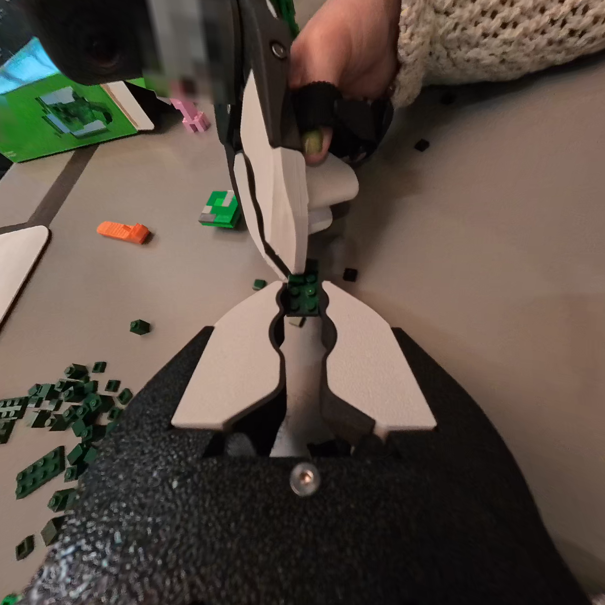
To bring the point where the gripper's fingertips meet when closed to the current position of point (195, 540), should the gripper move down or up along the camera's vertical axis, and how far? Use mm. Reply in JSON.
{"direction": "down", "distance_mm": 48}

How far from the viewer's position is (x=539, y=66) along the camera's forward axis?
0.618 feet

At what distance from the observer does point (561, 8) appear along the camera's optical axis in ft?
0.531

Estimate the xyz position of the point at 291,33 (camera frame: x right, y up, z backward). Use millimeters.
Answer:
(-14, 354, -335)

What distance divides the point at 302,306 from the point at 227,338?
4.7 centimetres

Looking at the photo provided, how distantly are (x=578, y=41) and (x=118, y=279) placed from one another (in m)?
0.395

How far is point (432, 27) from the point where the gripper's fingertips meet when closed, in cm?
18.0

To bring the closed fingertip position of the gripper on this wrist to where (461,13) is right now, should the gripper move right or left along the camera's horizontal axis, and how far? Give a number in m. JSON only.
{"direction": "right", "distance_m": 0.099}

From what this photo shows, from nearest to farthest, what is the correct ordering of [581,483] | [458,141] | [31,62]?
1. [581,483]
2. [458,141]
3. [31,62]

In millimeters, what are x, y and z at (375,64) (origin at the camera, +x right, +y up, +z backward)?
(44, 144, -154)

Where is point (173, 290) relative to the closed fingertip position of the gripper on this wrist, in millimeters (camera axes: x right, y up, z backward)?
(-106, 0, -64)

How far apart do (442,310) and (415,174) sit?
0.369 ft

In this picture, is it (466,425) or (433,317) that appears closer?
(466,425)

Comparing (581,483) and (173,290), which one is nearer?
(581,483)

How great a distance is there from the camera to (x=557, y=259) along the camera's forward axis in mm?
142

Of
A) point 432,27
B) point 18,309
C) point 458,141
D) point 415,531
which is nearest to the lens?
point 415,531

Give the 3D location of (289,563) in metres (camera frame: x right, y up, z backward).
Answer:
(-0.002, -0.041, -0.040)

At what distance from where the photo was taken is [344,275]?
0.552 feet

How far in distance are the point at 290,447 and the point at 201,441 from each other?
0.092 metres

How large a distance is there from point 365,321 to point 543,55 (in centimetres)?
24.9

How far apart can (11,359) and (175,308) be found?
0.539 ft

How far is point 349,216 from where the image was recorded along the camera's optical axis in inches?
7.62

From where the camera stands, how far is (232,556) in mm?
40

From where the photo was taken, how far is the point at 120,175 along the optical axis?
0.312 metres

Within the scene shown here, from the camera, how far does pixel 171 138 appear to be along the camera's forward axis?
317 mm

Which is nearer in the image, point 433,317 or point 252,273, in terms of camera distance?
point 433,317

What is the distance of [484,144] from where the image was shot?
0.188m
